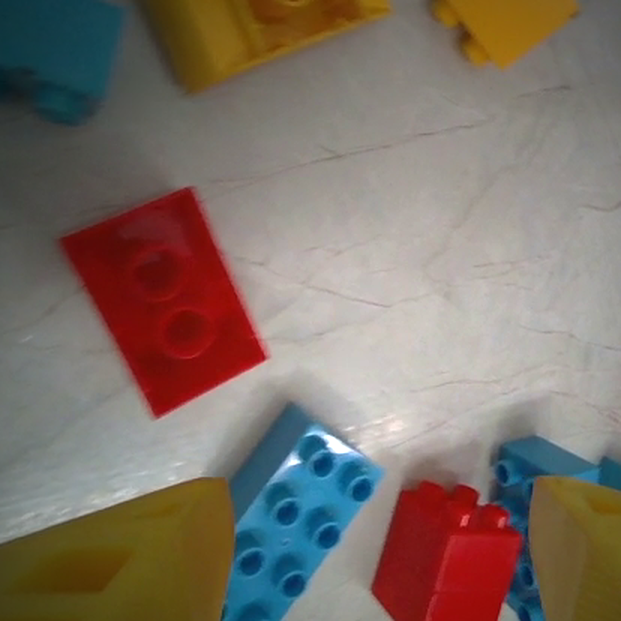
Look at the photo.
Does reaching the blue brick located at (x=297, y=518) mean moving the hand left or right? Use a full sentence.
Relative to the end effector, the blue brick located at (x=297, y=518) falls on the left.
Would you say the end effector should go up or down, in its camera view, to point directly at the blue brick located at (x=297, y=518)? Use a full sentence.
In the camera picture, the vertical way to aim at the blue brick located at (x=297, y=518) is down.
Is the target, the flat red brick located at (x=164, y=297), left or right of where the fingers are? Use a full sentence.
Horizontally, the flat red brick located at (x=164, y=297) is offset from the gripper to the left.
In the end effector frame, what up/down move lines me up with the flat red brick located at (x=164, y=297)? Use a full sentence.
To line the gripper up with the flat red brick located at (x=164, y=297) in its own frame, it must move 9 millimetres up.
